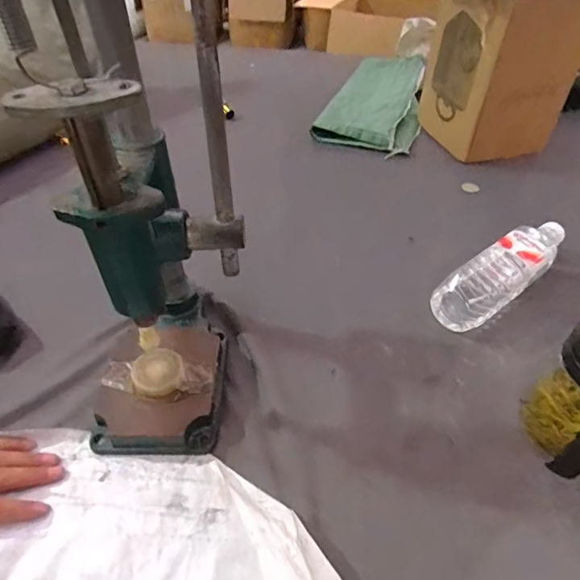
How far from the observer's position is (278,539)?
13.81 inches

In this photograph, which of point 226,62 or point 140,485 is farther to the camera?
point 226,62

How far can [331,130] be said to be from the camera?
84.8cm

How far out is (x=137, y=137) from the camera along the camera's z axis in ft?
1.262

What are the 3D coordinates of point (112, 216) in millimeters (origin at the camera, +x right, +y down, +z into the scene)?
(-119, -49, 315)

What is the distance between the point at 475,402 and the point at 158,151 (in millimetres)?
393

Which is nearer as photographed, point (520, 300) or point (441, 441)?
point (441, 441)

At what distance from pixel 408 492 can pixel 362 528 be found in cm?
5.7

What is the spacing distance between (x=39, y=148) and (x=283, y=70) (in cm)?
58.4

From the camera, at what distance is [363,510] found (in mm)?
415

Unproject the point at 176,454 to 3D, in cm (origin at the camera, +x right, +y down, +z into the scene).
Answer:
(-10.7, 15.5, 44.4)

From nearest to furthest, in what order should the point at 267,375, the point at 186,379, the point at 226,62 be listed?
the point at 186,379
the point at 267,375
the point at 226,62

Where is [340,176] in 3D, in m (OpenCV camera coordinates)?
(0.088, -0.199, 0.826)

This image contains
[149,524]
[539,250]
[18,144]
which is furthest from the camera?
[18,144]

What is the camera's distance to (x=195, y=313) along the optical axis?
1.755ft

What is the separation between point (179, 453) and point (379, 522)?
192 mm

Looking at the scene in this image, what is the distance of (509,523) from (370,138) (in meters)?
0.642

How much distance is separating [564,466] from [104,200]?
409 millimetres

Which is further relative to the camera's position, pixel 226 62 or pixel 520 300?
pixel 226 62

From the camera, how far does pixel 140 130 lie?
380 millimetres

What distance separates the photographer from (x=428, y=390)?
0.502 m

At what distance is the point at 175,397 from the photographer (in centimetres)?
45.3

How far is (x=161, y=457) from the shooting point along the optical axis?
443mm
